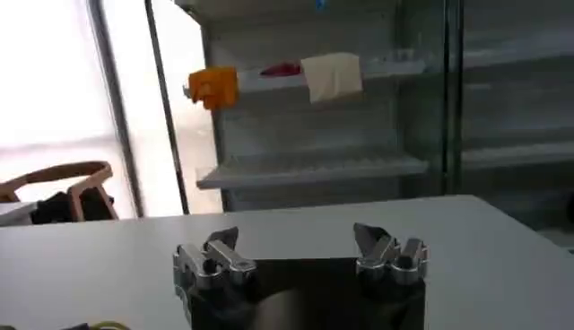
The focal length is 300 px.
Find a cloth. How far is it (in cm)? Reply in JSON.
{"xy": [332, 70], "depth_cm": 106.7}
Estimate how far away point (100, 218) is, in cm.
164.9
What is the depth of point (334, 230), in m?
0.50
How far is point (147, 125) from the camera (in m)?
1.82
